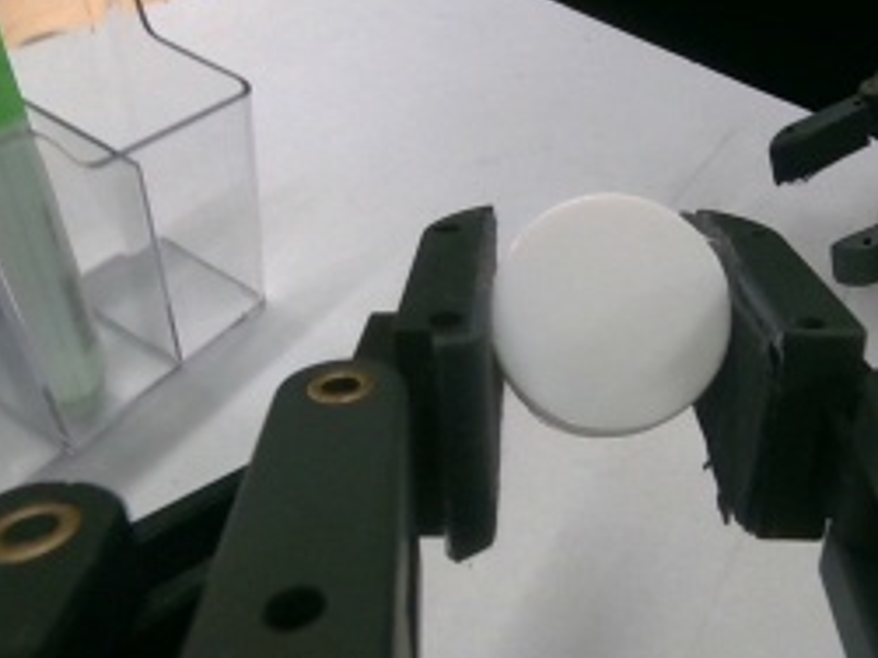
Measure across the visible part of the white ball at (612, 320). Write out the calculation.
True span: about 3.1 cm
Endpoints: (612, 194), (612, 432)
Apparent span = 432 - 194 = 238 px
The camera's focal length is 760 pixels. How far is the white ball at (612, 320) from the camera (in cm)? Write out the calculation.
Distance from the camera = focal length * true span / apparent span = 760 * 3.1 / 238 = 9.9 cm
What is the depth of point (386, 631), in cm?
5.1
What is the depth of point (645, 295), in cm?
9.8
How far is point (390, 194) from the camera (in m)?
0.336
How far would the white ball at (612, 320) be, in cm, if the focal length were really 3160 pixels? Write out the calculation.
Distance from the camera = focal length * true span / apparent span = 3160 * 3.1 / 238 = 41.2 cm
